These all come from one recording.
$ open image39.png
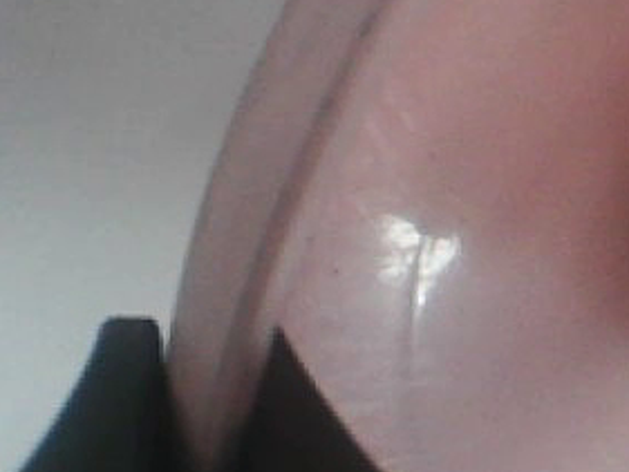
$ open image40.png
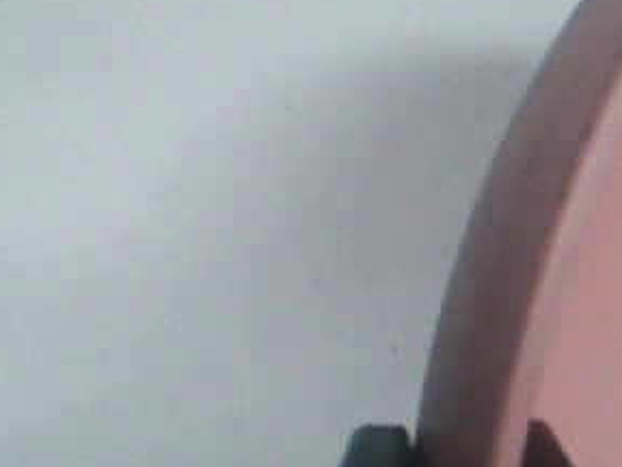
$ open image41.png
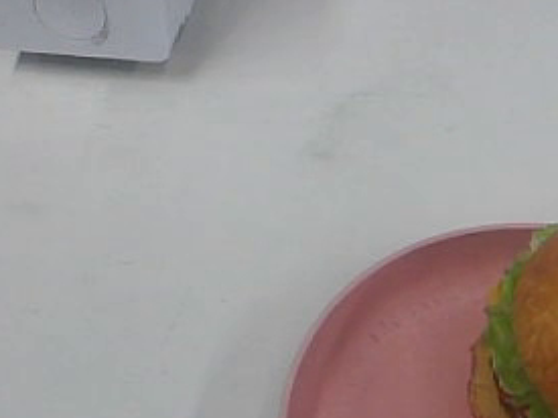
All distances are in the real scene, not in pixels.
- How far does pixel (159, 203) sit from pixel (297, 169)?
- 3 inches
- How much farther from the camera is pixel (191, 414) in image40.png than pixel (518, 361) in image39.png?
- 6 inches
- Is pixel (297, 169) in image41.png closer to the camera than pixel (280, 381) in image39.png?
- No
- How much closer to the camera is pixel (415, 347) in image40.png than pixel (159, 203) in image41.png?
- 7 inches
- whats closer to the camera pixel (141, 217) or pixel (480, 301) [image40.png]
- Pixel (480, 301)
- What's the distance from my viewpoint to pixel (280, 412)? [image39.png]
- 4 inches
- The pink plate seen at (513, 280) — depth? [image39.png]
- 5 inches
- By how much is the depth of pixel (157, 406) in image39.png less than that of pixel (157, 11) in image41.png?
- 16 inches
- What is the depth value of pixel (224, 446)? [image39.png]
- 4 inches
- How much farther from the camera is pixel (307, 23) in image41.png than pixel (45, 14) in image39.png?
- 16 inches
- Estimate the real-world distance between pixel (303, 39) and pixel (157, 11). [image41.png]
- 4 inches
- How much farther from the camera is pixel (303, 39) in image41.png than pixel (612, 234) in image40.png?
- 17 inches
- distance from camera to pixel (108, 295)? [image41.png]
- 18 inches
